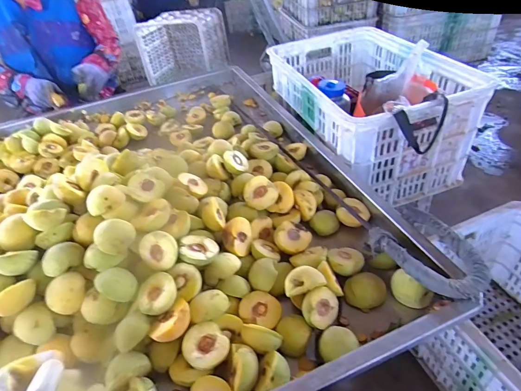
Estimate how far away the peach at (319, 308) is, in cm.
50.3
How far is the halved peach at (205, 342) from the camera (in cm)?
46.2
